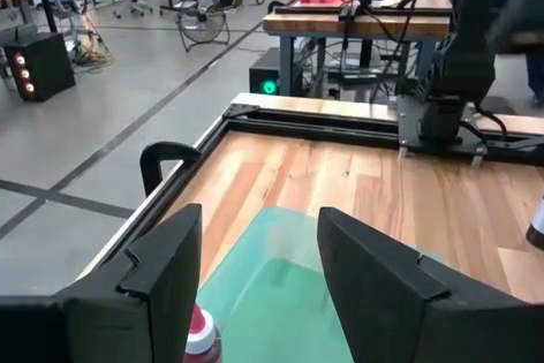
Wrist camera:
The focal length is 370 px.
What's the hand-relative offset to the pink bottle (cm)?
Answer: Left: 3.1 centimeters / down: 15.1 centimeters / forward: 10.6 centimeters.
